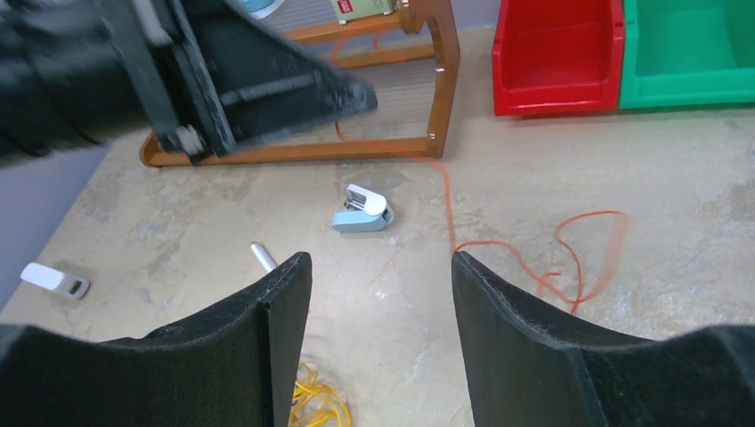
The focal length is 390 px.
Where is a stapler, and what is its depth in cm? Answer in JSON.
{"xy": [368, 215], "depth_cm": 41.7}
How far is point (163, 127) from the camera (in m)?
0.151
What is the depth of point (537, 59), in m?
0.478
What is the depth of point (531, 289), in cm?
34.8
